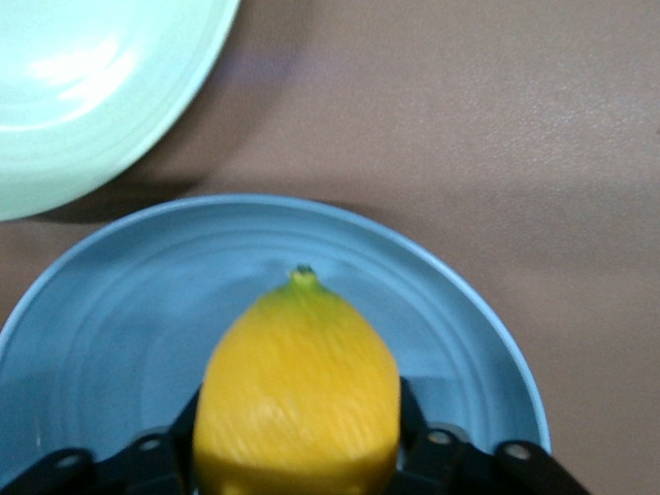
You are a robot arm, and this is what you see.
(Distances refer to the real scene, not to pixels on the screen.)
(1) From the spot at 536,175, how far is the spot at 180,404? A rough figure will do.
Solution: Estimated: 165 millimetres.
(2) Camera distance of the spot at 622,357? A rough figure will do.
Solution: That's 149 millimetres.
(3) What is the depth value of the spot at 468,350? A rough figure will do.
Solution: 148 millimetres, roughly.
(4) Along the viewing direction, how far away is the spot at 227,259? A rough figure will do.
Solution: I'd say 150 millimetres.
(5) Give me the range from the camera to the spot at 536,175. A rough figure will do.
Solution: It's 138 millimetres away.
